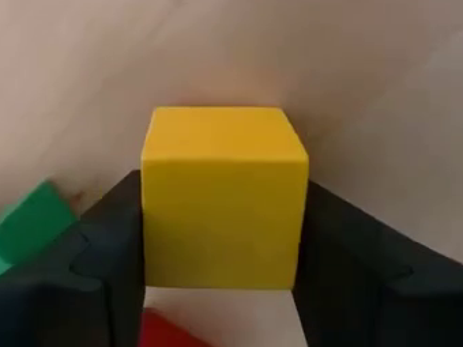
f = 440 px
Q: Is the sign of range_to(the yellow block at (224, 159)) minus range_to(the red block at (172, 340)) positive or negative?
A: Negative.
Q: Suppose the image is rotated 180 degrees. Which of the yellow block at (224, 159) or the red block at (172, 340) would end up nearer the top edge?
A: The red block.
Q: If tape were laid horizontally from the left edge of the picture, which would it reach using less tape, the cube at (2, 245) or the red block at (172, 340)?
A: The cube.
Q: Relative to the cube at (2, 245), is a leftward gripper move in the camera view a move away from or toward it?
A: Toward.
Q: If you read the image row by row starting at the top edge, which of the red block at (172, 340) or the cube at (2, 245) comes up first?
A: The cube.
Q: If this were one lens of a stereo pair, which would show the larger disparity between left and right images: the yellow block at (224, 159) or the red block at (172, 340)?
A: The yellow block.
